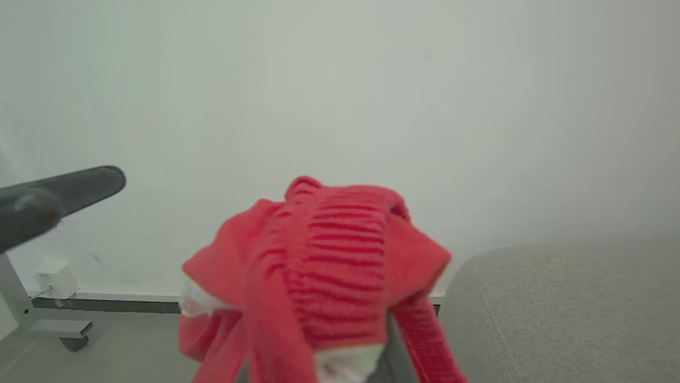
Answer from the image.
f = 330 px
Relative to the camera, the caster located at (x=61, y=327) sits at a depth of 77.4 centimetres.
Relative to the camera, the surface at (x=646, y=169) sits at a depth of 62.1 centimetres.
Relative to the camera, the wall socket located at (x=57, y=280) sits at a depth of 86.1 centimetres.
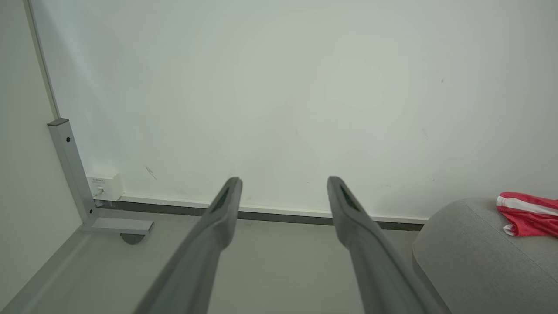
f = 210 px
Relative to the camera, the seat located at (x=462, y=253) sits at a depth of 50.2 centimetres.
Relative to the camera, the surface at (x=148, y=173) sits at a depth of 72.0 centimetres.
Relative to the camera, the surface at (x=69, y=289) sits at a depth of 51.7 centimetres.
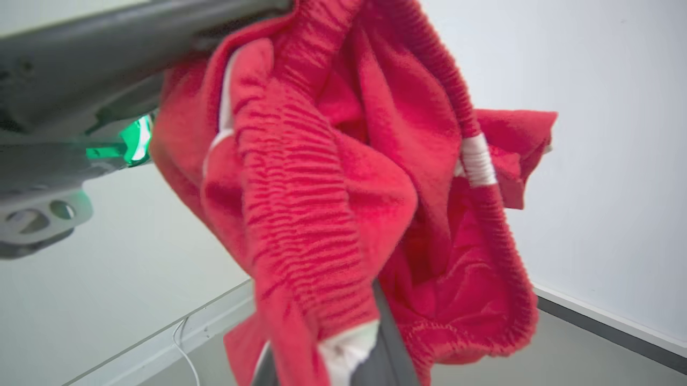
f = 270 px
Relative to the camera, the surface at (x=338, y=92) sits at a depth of 8.2 centimetres.
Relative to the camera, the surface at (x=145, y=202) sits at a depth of 58.9 centimetres.
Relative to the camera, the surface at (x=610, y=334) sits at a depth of 53.7 centimetres.
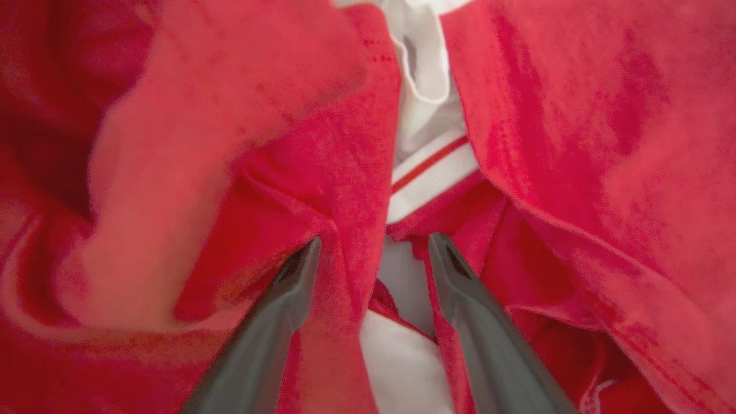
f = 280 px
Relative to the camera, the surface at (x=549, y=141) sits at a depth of 8.6 centimetres.
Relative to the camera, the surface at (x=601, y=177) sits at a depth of 7.9 centimetres.
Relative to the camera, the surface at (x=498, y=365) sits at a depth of 6.3 centimetres.
